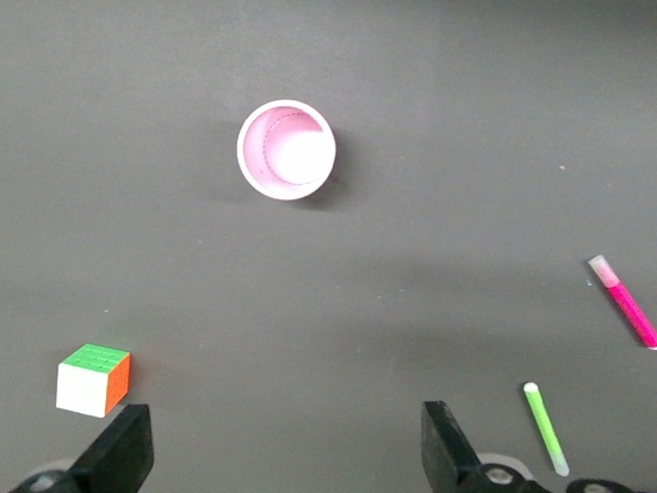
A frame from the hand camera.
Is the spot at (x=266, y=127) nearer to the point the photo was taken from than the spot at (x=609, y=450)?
Yes
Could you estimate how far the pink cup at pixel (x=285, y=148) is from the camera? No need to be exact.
Approximately 510 mm
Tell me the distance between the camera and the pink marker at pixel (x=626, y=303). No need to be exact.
Approximately 518 mm
